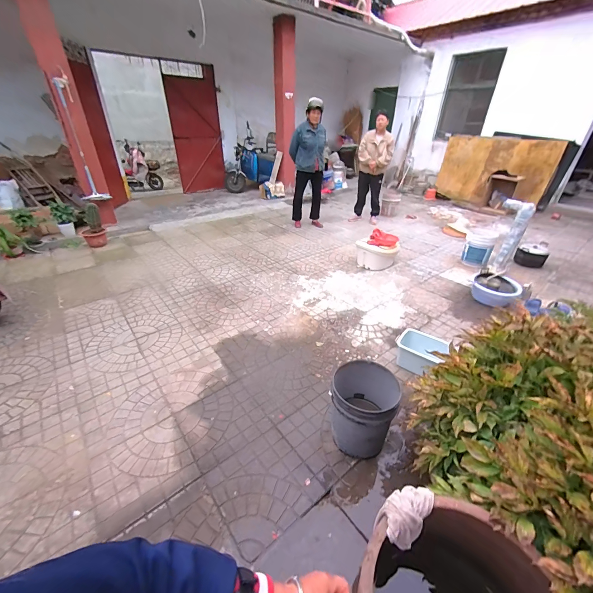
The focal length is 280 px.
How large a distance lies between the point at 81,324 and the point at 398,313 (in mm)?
2463

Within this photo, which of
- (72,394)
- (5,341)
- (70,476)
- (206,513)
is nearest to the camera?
(206,513)

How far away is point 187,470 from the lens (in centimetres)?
128.0

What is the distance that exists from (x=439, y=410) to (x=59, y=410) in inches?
74.61

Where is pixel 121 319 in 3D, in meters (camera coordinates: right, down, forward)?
(-1.363, 0.183, 2.204)

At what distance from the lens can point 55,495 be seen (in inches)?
47.25

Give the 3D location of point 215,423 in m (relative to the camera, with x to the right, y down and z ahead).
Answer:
(-0.426, 0.661, 1.478)

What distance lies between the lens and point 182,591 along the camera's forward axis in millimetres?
321

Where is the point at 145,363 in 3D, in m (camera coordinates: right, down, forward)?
(-0.963, 0.428, 1.805)

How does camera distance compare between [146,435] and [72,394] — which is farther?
[72,394]

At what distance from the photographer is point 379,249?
282.9cm

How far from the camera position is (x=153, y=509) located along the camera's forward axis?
1.158 meters

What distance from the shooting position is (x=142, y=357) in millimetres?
1863

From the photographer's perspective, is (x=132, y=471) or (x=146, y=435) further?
(x=146, y=435)

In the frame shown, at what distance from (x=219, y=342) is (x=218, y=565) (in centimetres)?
169.9

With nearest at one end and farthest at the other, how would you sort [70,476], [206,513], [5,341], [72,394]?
[206,513]
[70,476]
[72,394]
[5,341]

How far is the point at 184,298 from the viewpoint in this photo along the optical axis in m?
2.464

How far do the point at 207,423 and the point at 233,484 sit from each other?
1.161 feet

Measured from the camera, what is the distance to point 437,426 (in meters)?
1.127

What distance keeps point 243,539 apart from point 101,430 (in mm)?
913

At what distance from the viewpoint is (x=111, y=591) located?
27.3 centimetres

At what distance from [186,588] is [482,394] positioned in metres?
1.024

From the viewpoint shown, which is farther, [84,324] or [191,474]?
[84,324]
